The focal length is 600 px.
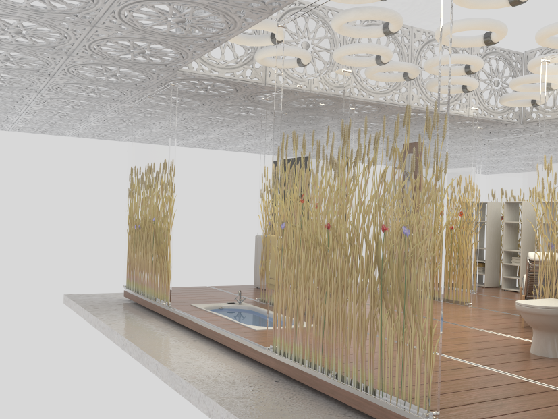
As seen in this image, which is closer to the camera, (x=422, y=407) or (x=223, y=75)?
(x=422, y=407)

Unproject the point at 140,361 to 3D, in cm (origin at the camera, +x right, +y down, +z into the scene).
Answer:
(-126, 138, 539)

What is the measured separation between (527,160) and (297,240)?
7043 millimetres

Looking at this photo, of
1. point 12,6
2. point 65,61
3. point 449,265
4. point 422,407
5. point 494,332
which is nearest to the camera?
point 422,407

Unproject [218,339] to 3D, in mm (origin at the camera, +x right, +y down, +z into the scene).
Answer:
(-563, 1221, 5574)

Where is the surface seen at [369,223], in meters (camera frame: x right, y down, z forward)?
(0.55, 0.09, 3.66)

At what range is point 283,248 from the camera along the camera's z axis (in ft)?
14.9

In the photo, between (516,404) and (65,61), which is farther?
(65,61)

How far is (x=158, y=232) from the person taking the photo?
7.18 m

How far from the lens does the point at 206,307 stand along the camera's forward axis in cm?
701

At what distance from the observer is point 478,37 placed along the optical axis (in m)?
6.52

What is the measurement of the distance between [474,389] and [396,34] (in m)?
2.27

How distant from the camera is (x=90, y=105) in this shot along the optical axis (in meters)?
9.66

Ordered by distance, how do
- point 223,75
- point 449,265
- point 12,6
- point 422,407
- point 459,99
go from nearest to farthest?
point 422,407
point 12,6
point 223,75
point 449,265
point 459,99

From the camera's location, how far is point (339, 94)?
399 cm

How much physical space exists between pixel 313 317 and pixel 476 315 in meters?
3.62

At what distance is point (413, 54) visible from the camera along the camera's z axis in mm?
3378

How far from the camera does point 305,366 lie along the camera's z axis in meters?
4.22

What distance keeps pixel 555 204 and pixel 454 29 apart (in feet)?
6.64

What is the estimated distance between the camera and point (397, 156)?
3462 millimetres

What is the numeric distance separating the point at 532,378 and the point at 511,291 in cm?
599

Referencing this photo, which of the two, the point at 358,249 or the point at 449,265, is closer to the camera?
the point at 358,249

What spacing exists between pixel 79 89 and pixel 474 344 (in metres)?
6.20
